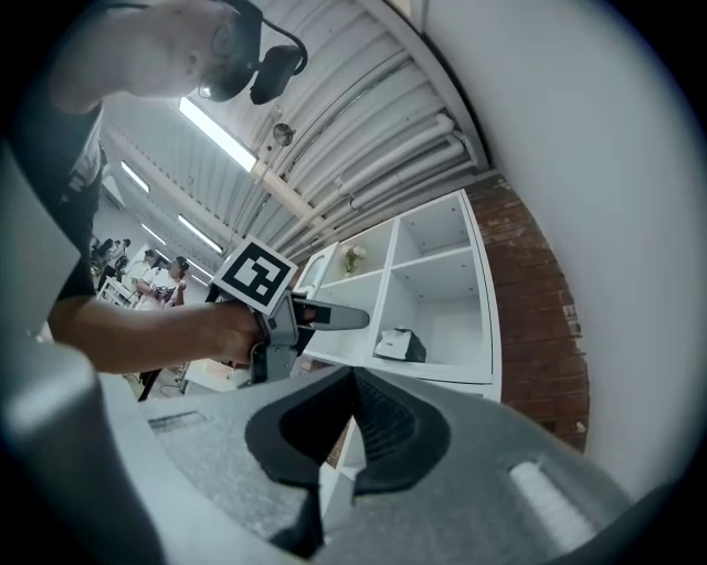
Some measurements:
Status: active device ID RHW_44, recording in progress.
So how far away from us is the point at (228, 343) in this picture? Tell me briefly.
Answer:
Roughly 14.2 centimeters from the viewpoint.
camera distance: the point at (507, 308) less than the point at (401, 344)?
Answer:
no
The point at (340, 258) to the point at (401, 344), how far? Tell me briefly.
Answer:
Best guess: 73.2 centimeters.
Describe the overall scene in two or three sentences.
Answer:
A person wearing a dark top and head-mounted gear reaches toward a white cubby shelf while holding a grey gripper device with a square marker on it. The shelf stands by a brick wall and holds some pale flowers and a grey-and-white object. Other people are visible in the background of the room, under a white ceiling with pipes and strip lights.
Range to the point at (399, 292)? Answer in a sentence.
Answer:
The point at (399, 292) sits about 57.9 centimeters away.
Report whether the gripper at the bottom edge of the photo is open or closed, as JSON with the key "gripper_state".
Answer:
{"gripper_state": "open"}
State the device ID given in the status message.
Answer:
RHW_44
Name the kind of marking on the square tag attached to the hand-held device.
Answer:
Black-and-white fiducial marker pattern
